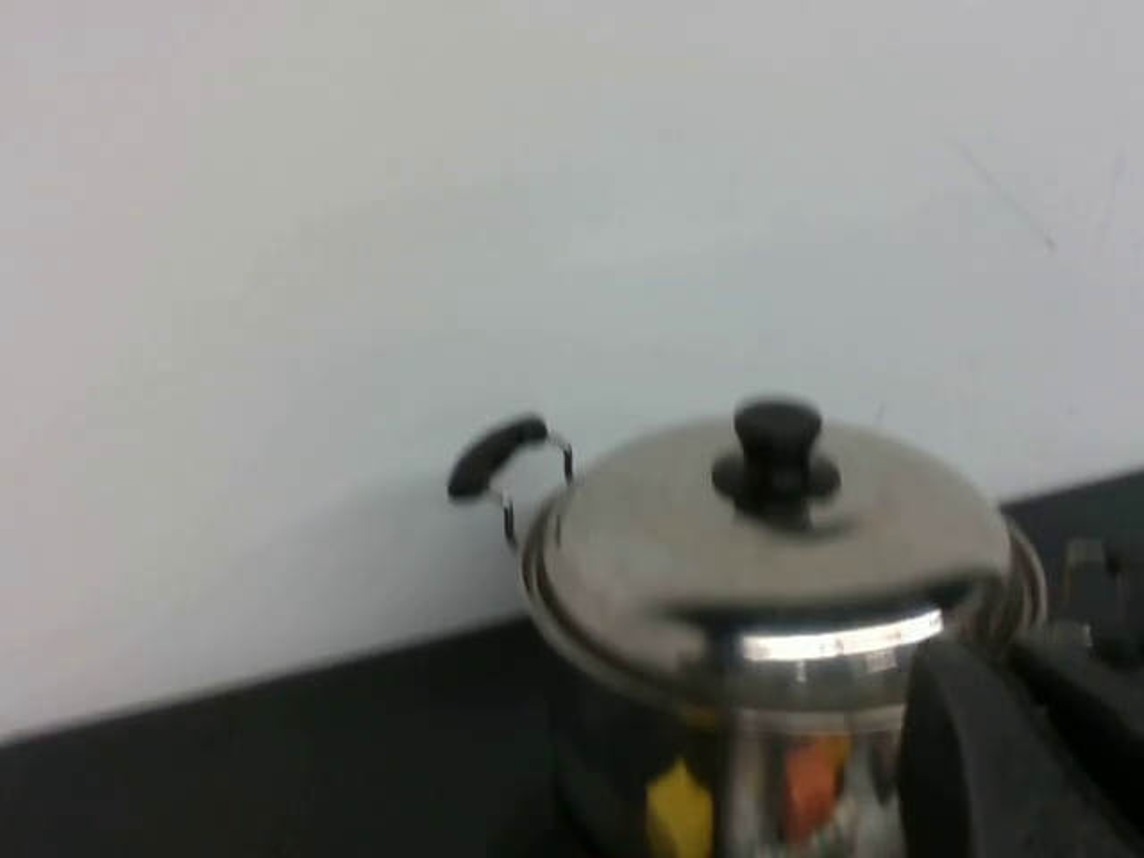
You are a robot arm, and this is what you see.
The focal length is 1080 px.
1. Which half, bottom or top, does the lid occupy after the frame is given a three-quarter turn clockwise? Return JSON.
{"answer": "top"}
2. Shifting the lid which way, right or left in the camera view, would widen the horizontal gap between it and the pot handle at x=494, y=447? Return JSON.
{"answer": "right"}
